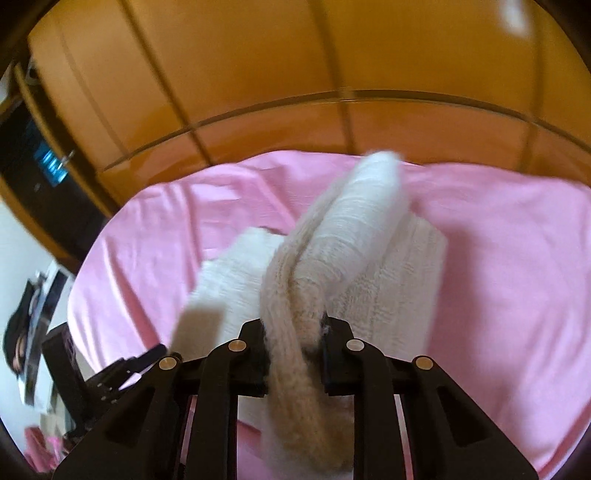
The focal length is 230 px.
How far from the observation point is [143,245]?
47.4 centimetres

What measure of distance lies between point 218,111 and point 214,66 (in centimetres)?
12.2

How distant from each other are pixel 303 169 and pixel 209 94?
0.938 feet

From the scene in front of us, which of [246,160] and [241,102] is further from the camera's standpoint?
[246,160]

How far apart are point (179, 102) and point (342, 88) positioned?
392 mm

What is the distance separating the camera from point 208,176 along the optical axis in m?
0.528

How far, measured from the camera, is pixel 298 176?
429 millimetres

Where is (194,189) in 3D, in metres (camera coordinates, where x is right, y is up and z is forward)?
(-0.251, 0.145, 0.514)

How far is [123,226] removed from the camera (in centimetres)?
55.5

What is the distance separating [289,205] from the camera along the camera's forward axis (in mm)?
382

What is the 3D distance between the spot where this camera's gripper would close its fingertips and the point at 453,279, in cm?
20.9

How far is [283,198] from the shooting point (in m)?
0.397

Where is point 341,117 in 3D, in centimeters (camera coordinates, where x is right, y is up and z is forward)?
(9.1, 26.0, 39.8)

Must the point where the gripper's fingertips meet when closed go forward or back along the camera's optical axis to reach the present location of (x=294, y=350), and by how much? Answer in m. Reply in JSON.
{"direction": "back", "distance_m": 0.041}

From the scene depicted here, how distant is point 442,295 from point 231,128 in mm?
541

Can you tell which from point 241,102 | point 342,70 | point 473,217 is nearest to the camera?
point 473,217

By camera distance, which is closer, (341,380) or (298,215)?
(341,380)

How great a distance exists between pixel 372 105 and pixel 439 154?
17.1 cm

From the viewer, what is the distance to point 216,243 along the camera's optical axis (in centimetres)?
38.8

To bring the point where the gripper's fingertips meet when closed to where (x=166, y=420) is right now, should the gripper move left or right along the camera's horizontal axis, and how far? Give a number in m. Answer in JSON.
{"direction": "left", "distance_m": 0.038}

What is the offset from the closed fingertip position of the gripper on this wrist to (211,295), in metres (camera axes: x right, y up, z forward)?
(-0.116, -0.028, 0.164)

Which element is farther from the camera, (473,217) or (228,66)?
(228,66)

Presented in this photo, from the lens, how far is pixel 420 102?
0.307 meters

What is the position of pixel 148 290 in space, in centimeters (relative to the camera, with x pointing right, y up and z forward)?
(-29.4, -8.4, 38.4)

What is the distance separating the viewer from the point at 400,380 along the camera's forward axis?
0.061 metres

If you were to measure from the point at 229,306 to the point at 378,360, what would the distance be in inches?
9.32

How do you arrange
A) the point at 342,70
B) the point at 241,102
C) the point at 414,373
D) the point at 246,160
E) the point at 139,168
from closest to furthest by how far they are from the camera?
1. the point at 414,373
2. the point at 342,70
3. the point at 241,102
4. the point at 246,160
5. the point at 139,168
